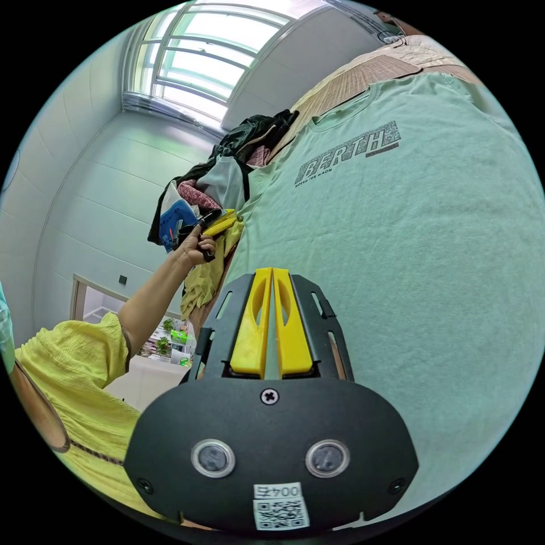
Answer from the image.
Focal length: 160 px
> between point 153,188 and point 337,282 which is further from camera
point 153,188
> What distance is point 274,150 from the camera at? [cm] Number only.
77.3
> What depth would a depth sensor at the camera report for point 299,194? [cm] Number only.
36.8
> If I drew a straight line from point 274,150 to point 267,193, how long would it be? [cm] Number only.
48.9
